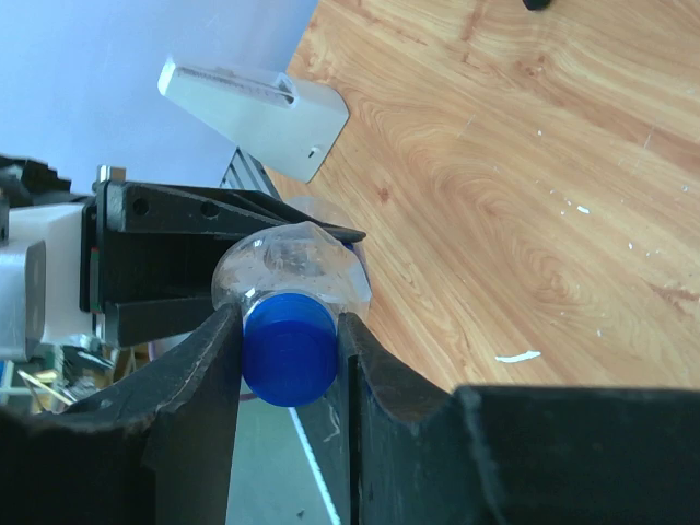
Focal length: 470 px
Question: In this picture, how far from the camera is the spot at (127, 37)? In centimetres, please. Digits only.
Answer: 61.2

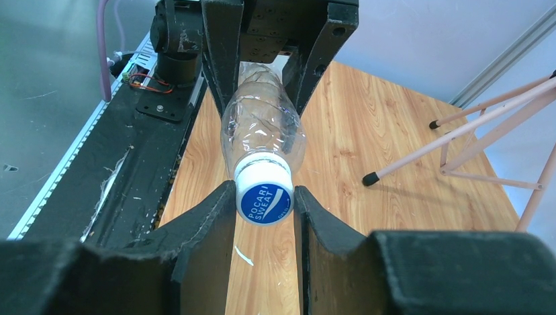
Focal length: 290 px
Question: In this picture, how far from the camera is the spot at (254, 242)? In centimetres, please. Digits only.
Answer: 38.3

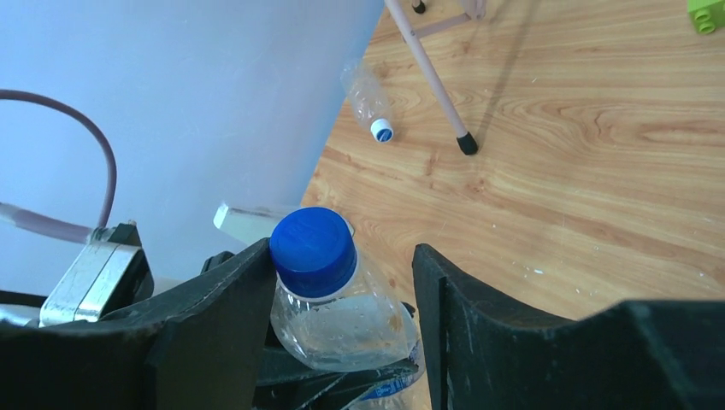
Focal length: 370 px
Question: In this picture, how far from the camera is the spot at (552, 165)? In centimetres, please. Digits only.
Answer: 36.9

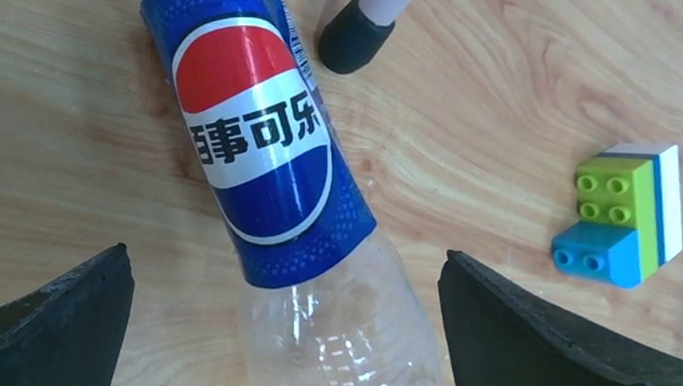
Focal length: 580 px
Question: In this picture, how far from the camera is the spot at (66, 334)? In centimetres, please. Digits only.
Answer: 10.0

